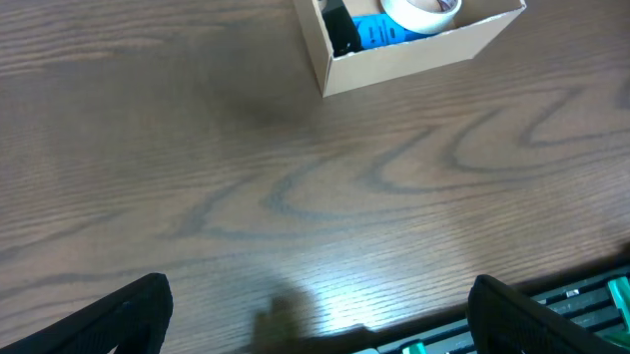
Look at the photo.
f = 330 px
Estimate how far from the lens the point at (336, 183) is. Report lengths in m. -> 0.360 m
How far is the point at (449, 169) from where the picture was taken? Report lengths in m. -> 0.368 m
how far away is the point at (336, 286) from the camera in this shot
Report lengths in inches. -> 13.6 in
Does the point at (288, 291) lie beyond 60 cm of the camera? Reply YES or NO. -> NO
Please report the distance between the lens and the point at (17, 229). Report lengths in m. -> 0.340 m
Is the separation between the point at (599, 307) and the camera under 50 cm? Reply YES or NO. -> YES
